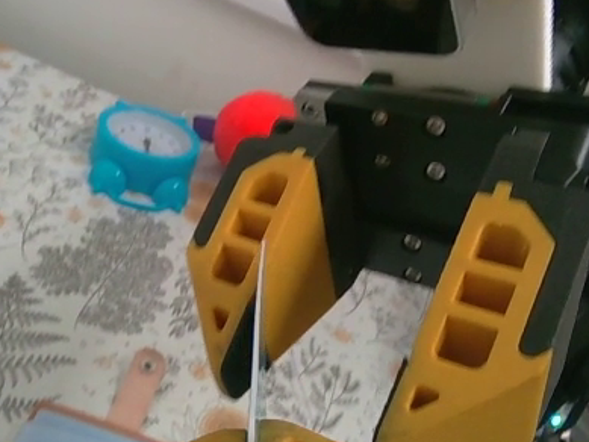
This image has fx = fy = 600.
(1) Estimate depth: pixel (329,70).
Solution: roughly 75.1 cm
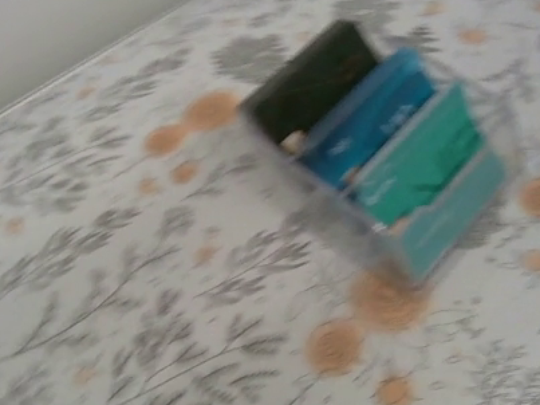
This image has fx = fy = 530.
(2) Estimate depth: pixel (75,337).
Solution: roughly 30.3 cm
